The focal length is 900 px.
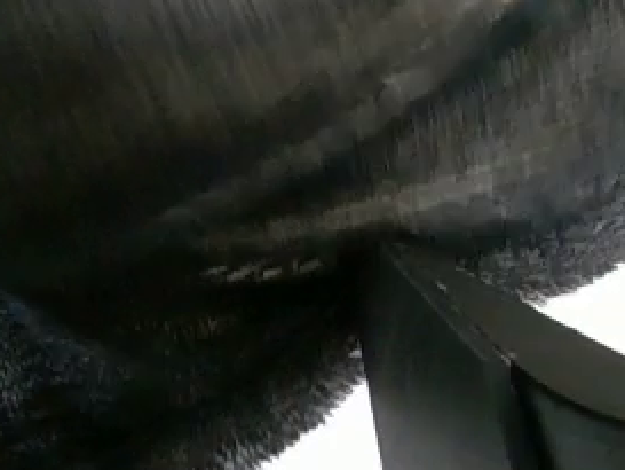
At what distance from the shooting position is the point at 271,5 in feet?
0.380

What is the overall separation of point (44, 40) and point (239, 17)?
2.6cm

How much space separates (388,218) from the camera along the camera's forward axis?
0.441 ft

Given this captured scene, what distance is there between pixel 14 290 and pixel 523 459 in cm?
6.9

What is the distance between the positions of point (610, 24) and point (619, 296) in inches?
1.82

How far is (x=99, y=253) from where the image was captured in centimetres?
11.8

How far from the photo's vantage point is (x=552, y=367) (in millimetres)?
85

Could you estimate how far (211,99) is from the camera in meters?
0.117

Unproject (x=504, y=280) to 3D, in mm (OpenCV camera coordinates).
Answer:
(30, 7, 152)

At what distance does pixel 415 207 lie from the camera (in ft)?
0.459

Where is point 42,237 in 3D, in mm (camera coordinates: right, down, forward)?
(-35, 0, 113)

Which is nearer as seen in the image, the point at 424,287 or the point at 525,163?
the point at 424,287

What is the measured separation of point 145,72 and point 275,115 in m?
0.020

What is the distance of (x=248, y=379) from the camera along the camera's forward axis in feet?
0.427

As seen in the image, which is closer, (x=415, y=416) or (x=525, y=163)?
(x=415, y=416)

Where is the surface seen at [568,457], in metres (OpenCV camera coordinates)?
(0.017, 0.015, 0.065)

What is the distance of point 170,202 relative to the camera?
4.73 inches

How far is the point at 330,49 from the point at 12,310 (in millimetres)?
55

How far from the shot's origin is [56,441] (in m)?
0.120

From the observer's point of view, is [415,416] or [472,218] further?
[472,218]

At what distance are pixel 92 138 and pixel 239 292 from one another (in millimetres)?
32
